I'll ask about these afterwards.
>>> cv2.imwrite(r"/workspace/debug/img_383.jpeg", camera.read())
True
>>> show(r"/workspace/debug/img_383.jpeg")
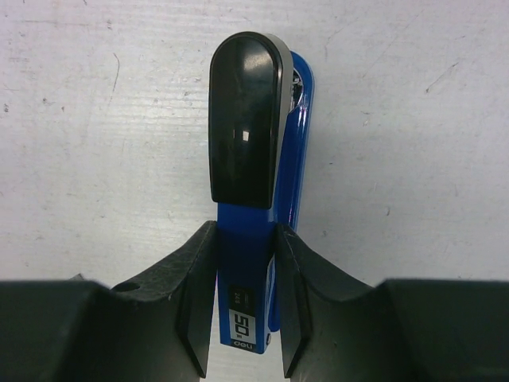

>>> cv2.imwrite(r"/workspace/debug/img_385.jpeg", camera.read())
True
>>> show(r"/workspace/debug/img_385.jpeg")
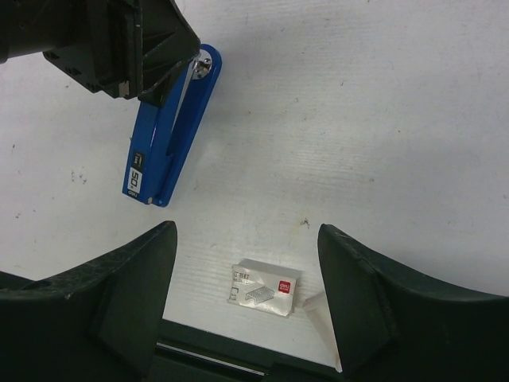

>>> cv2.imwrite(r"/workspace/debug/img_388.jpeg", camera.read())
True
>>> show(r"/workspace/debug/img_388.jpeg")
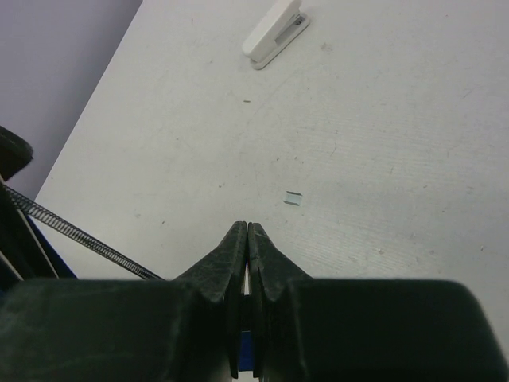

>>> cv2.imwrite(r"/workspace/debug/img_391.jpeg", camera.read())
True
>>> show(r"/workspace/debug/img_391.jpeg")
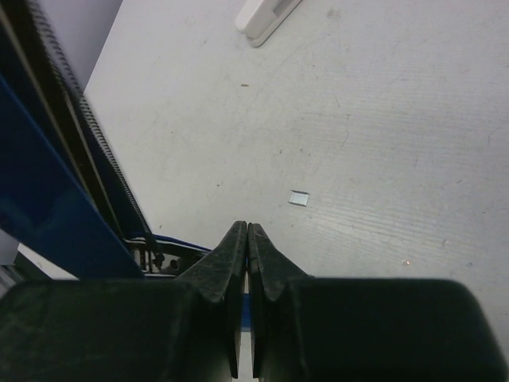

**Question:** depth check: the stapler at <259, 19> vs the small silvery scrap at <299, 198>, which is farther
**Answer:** the stapler

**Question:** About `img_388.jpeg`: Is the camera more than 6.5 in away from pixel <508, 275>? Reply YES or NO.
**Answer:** YES

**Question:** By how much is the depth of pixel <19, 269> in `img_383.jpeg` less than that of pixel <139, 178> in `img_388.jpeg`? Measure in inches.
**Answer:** 11.7 in

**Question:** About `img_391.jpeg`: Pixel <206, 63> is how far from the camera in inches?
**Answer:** 17.5 in

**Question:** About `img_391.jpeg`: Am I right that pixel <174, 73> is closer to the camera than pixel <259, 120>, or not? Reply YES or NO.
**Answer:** NO

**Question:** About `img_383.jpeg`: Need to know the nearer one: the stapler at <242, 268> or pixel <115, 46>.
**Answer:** the stapler at <242, 268>

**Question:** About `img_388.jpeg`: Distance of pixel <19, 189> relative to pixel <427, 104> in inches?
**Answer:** 28.4 in

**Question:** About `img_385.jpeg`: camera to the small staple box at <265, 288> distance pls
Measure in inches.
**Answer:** 9.4 in

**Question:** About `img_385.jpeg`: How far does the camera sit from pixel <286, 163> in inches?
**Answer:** 10.2 in

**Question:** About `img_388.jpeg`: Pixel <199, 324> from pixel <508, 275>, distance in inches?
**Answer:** 12.1 in

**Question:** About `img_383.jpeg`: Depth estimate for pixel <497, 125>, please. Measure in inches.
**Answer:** 6.5 in

